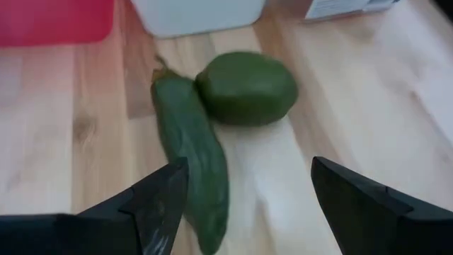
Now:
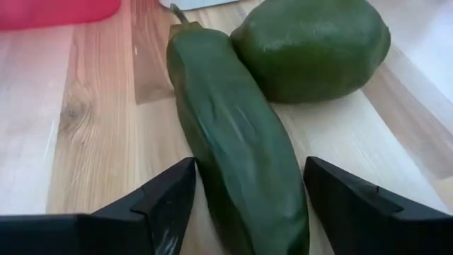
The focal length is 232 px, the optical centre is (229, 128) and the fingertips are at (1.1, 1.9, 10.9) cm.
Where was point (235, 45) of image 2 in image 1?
[198, 86]
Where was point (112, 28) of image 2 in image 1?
[106, 50]
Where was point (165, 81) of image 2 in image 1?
[149, 103]
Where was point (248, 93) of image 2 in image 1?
[202, 128]
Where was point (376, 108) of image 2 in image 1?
[292, 127]
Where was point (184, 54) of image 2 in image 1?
[162, 96]
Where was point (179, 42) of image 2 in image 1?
[159, 86]
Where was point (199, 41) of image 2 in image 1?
[173, 86]
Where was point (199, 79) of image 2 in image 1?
[172, 118]
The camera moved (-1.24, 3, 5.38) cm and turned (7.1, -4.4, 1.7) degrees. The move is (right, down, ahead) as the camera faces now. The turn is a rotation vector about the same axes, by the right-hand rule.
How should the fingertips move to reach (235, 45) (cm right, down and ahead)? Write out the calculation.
Same point in image 1: (198, 86)
Lens distortion: small
Without the rotation = (198, 86) rotated by (-7.1, 4.4, -1.7) degrees = (216, 116)
Disparity in y = 116 − 45 = 71 px
Pixels from centre = 116 − 128 = -12 px
Depth = (focal length × move down − pixels from centre × move ahead) / disparity = (232 × 3 − (-12) × 5.38) / 71 = (696 − (-64.56)) / 71 = 760.56 / 71 = 10.7 cm
Right of the camera = (x − centre x) × depth / focal length = (235 − 229) × 10.7 / 232 = 0.3 cm
Down from the camera = (y − centre y) × depth / focal length = (45 − 128) × 10.7 / 232 = -3.8 cm
Offset = (right, down, depth) − fingertips = (0.3, -3.8, 10.7) − (1.1, 1.9, 10.9) = (-0.8, -5.7, -0.2) cm
Between the fingers? no
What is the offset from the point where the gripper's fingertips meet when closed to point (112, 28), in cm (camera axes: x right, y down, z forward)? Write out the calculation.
Same point in image 1: (106, 50)
Lens distortion: small
Without the rotation = (106, 50) rotated by (-7.1, 4.4, -1.7) degrees = (130, 86)
Disparity in y = 86 − 28 = 58 px
Pixels from centre = 86 − 128 = -42 px
Depth = (focal length × move down − pixels from centre × move ahead) / disparity = (232 × 3 − (-42) × 5.38) / 58 = (696 − (-225.96)) / 58 = 921.96 / 58 = 15.9 cm
Right of the camera ≈ -8.2 cm
Down from the camera ≈ -6.9 cm
Offset = (right, down, depth) − fingertips = (-8.2, -6.9, 15.9) − (1.1, 1.9, 10.9) = (-9.3, -8.8, 5.0) cm
Between the fingers? no
